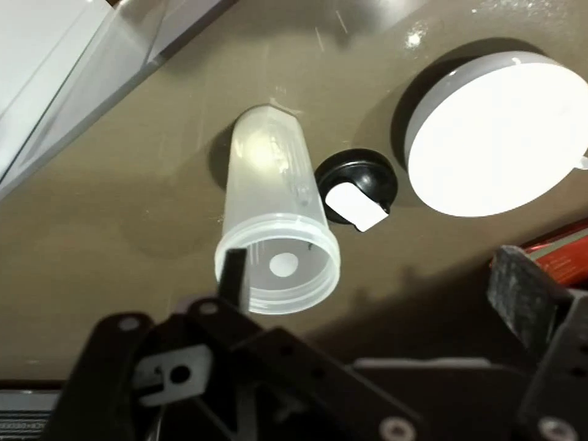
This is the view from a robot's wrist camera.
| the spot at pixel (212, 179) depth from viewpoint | 48.7 centimeters |
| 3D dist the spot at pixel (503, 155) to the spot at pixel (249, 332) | 38.7 centimeters |
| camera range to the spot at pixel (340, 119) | 44.7 centimeters |
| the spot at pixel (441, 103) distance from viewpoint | 36.7 centimeters |
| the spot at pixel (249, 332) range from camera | 10.3 centimeters |
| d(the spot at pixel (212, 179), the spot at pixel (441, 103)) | 24.6 centimeters |
